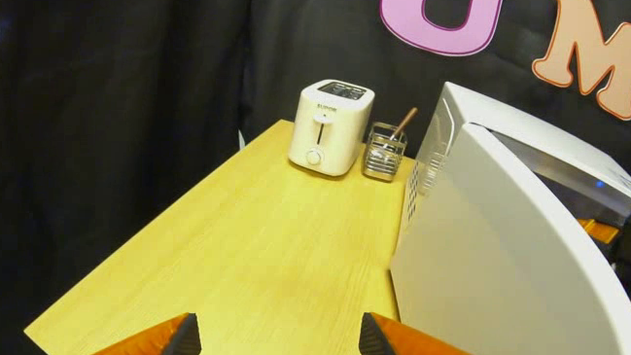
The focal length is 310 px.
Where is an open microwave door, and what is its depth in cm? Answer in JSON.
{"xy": [515, 286], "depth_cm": 15.4}
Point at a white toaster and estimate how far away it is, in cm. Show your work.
Position in the image: (329, 125)
Edge pixels: (294, 118), (362, 136)
Span in pixels = sqrt((362 - 294)**2 + (136 - 118)**2) = 70 px
Actual span ~ 12.8 cm
Distance = focal length * actual span / span in pixels = 310 * 12.8 / 70 = 56.7 cm
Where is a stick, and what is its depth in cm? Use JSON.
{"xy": [404, 122], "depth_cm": 62.0}
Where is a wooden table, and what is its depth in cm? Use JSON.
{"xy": [262, 266], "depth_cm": 37.5}
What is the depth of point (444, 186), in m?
0.291
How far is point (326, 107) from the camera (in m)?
0.511
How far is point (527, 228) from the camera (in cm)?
15.9
